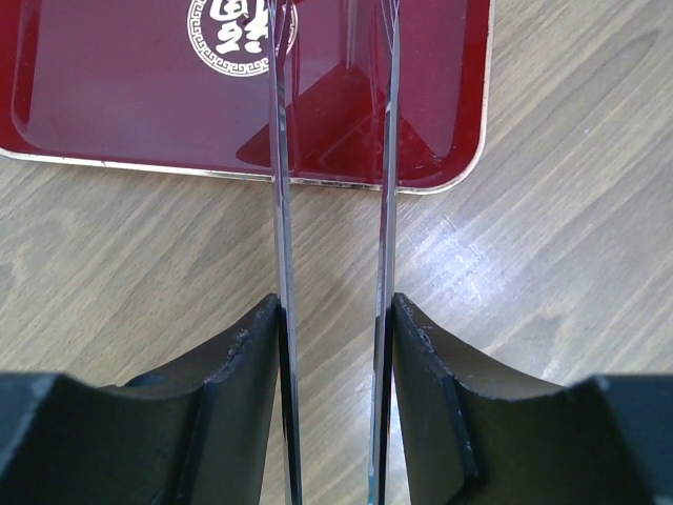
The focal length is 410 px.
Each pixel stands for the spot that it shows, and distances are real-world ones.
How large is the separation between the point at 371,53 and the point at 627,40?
126mm

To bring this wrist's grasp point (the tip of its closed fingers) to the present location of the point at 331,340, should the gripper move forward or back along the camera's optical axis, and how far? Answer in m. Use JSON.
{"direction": "forward", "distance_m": 0.047}

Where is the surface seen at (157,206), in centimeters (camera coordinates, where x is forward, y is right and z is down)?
(19.6, -8.8, -2.4)

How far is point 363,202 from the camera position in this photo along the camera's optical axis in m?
0.197

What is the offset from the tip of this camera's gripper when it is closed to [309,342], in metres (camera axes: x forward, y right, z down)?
(0.046, -0.013, 0.024)

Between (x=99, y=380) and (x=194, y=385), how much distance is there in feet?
0.526

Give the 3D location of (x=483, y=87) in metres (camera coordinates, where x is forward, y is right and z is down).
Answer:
(0.181, 0.064, -0.075)

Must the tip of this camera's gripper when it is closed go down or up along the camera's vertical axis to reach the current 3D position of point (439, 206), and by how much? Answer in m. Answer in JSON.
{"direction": "up", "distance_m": 0.041}

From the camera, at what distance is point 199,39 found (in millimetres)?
196

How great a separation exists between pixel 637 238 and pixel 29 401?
0.237m

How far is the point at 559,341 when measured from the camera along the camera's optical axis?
0.197 meters

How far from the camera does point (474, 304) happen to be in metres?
0.196

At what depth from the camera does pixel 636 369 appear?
198 millimetres

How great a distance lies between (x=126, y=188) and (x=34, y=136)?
50mm

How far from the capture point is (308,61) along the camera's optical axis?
0.197 m

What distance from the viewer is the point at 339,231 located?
197 mm

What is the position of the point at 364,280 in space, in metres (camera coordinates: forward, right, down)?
(0.196, 0.012, 0.012)

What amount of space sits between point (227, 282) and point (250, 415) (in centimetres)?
10.5

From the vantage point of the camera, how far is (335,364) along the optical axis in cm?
19.7

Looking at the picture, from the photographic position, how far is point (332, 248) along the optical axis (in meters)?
0.197

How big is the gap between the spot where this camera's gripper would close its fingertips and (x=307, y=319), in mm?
50

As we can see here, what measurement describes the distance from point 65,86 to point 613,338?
0.955 feet
